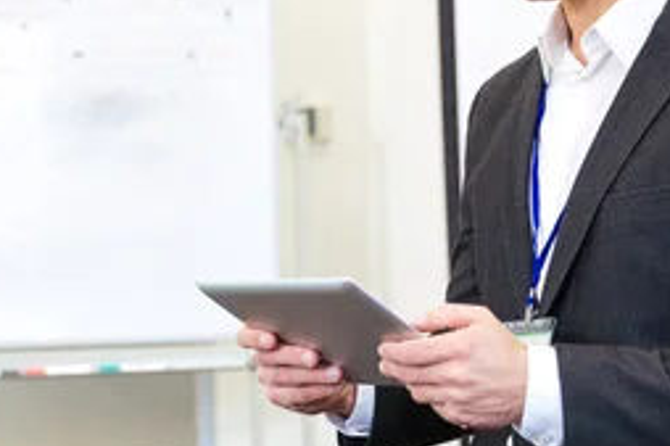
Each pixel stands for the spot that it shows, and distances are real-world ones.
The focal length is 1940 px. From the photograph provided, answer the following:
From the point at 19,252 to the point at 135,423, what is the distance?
78 centimetres

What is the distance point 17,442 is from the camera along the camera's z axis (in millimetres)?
4236

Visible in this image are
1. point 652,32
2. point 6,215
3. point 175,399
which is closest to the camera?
point 652,32

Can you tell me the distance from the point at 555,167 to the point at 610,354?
28cm

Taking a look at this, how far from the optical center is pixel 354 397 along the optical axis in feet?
6.21

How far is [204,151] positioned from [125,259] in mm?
273

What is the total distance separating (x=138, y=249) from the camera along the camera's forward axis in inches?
150

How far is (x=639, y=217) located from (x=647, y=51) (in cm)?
15

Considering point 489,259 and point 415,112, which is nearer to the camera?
point 489,259

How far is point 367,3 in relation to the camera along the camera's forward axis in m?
4.05

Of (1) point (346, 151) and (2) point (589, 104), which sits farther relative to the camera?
(1) point (346, 151)

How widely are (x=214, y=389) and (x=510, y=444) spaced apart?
2.78 meters

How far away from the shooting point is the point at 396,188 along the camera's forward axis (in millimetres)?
3990

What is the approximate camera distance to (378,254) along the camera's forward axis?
405 centimetres

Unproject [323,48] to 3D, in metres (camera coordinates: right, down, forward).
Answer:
(-0.03, -0.38, 4.20)

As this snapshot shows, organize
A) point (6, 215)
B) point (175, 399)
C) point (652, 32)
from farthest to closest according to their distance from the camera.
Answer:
1. point (175, 399)
2. point (6, 215)
3. point (652, 32)

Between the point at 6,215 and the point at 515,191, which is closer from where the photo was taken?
the point at 515,191

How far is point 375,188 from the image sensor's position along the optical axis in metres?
4.05

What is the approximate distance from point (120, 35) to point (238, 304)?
85.0 inches

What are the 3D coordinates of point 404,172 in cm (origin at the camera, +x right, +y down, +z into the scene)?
(14, -10, 396)

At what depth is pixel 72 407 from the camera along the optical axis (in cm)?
428

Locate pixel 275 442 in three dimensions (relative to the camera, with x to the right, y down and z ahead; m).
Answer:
(-0.13, 0.49, 4.35)

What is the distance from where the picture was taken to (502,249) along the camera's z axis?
179 cm
